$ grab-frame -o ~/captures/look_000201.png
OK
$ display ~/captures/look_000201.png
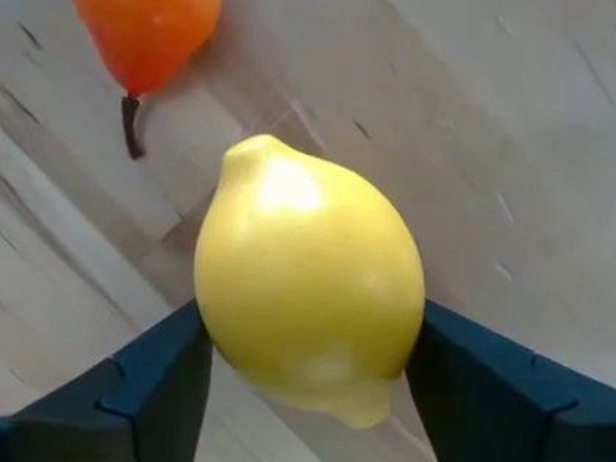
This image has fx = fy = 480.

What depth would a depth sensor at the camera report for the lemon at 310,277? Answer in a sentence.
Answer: In camera coordinates, the lemon at 310,277 has a depth of 3.2 inches.
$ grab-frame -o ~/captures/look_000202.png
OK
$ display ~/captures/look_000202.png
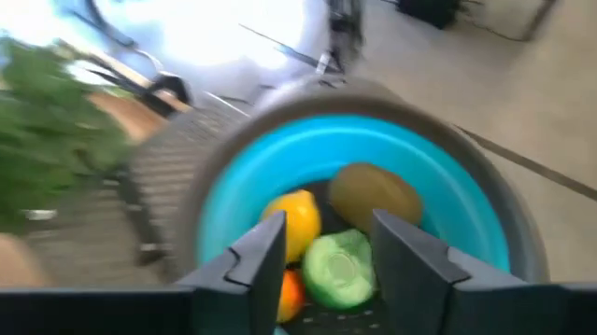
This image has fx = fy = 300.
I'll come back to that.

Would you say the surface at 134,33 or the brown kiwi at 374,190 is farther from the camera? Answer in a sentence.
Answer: Of the surface at 134,33 and the brown kiwi at 374,190, the one sitting further away is the surface at 134,33.
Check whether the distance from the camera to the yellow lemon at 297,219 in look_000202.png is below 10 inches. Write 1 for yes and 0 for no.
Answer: 1
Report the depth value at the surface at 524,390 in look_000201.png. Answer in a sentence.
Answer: The camera is separated from the surface at 524,390 in look_000201.png by 2.6 inches.
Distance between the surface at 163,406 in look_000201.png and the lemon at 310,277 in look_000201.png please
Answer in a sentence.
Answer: The estimated distance from the lemon at 310,277 in look_000201.png to the surface at 163,406 in look_000201.png is 1.2 inches.
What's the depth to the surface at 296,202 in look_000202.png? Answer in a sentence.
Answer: Measured from the camera, the surface at 296,202 in look_000202.png is 8.5 inches away.
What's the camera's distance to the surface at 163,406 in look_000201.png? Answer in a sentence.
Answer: The depth at the surface at 163,406 in look_000201.png is 2.6 inches.
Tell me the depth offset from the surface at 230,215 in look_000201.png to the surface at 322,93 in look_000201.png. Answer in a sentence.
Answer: Behind the surface at 230,215 in look_000201.png, at a greater camera distance, sits the surface at 322,93 in look_000201.png, by 1.1 inches.
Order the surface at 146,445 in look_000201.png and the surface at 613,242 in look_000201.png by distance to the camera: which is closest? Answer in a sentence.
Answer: Out of the surface at 146,445 in look_000201.png and the surface at 613,242 in look_000201.png, closest to the camera is the surface at 146,445 in look_000201.png.
